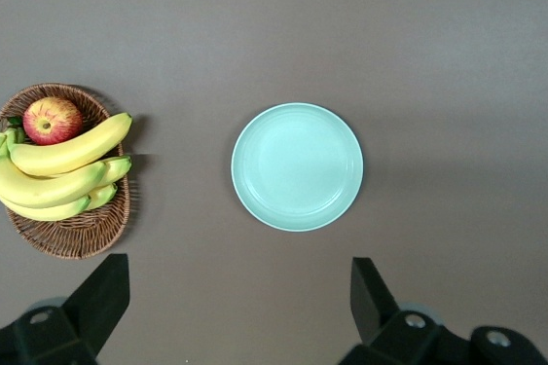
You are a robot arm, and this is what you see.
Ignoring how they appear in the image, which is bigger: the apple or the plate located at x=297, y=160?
The plate.
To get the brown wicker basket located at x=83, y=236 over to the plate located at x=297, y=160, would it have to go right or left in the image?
Right.
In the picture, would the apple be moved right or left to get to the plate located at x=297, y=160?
Right.
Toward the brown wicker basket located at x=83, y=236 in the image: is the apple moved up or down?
Down.
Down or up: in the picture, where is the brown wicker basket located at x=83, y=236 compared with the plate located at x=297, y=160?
Down.
